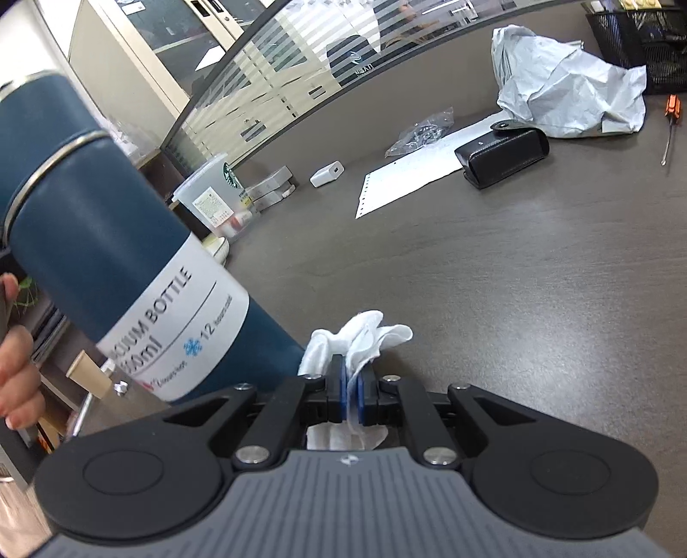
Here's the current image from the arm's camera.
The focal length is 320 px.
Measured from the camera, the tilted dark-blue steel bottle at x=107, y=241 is 8.4 cm away.
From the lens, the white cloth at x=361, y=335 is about 12.8 cm away.
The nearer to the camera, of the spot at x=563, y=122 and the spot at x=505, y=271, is the spot at x=505, y=271.
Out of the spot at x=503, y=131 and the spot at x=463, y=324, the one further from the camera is the spot at x=503, y=131.
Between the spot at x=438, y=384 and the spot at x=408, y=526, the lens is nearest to the spot at x=408, y=526.
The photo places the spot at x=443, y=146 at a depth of 36.0 cm.
